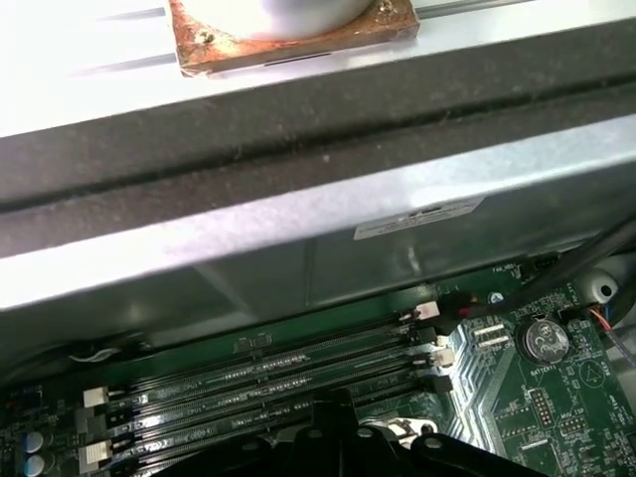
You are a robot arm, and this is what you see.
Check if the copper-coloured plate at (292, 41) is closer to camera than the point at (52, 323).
No
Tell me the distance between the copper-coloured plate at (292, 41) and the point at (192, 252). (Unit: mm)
242mm
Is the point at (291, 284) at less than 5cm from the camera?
No
